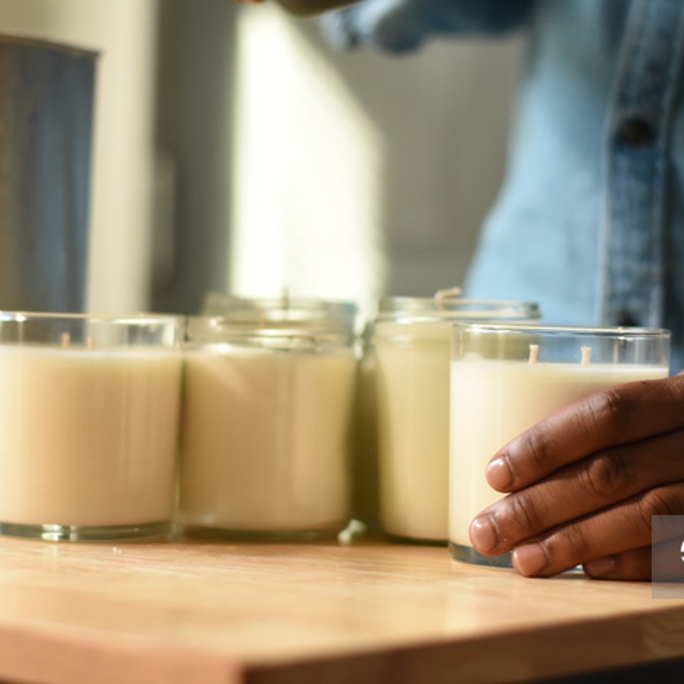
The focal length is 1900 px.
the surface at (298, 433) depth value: 76.1 cm
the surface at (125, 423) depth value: 74.5 cm
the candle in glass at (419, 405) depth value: 76.7 cm
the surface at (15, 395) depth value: 74.3 cm
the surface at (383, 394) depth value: 77.7 cm
